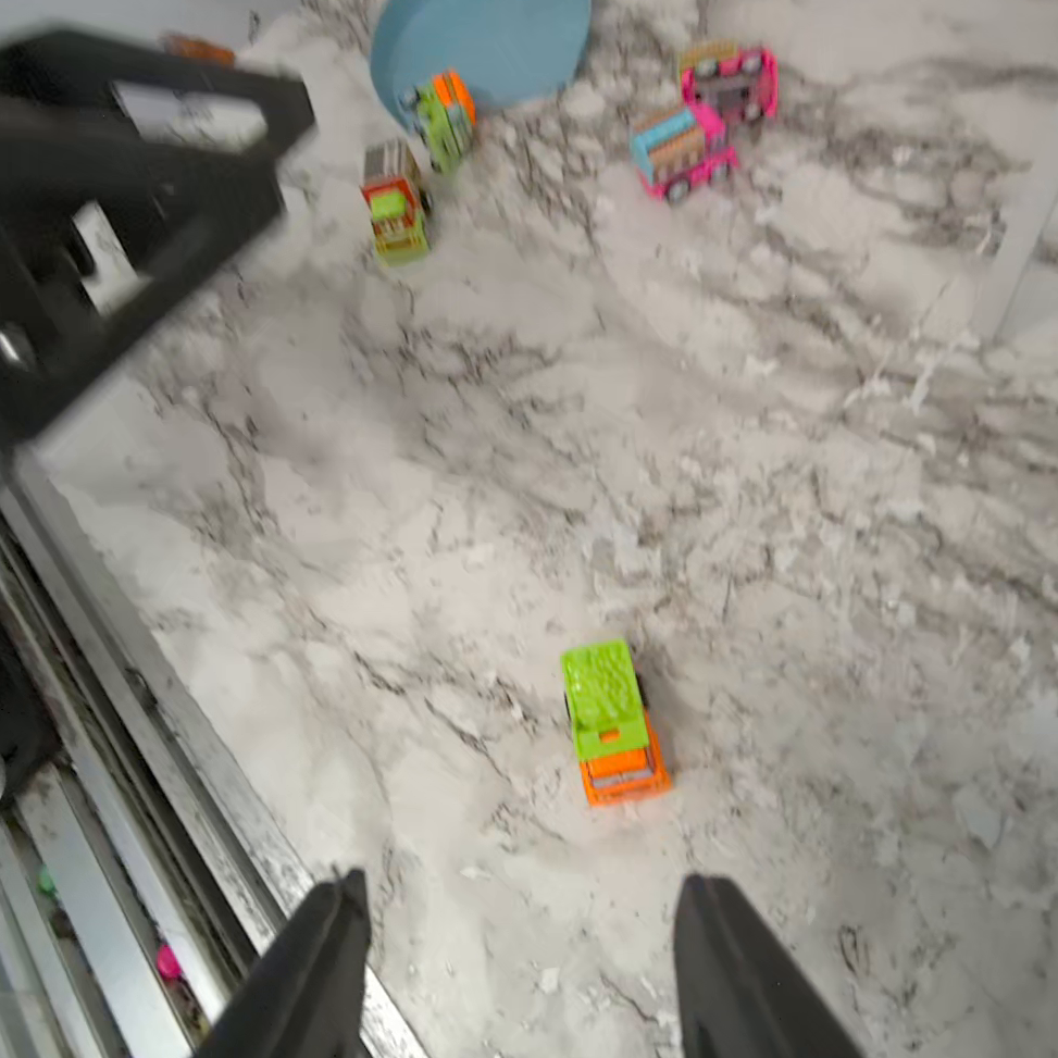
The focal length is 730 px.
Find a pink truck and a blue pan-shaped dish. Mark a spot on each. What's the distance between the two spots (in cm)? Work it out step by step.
Pink truck: pixel (686, 156), depth: about 35.4 cm
Blue pan-shaped dish: pixel (484, 15), depth: about 47.6 cm
Gap in the image plane: about 17.3 cm
Depth gap = 47.6 - 35.4 = 12.2 cm
Total distance = sqrt(gap in the image plane^2 + depth gap^2) = sqrt(17.3^2 + 12.2^2) = 21.2 cm
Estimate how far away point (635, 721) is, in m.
0.25
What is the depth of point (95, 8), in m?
0.55
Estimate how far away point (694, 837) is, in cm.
25.5
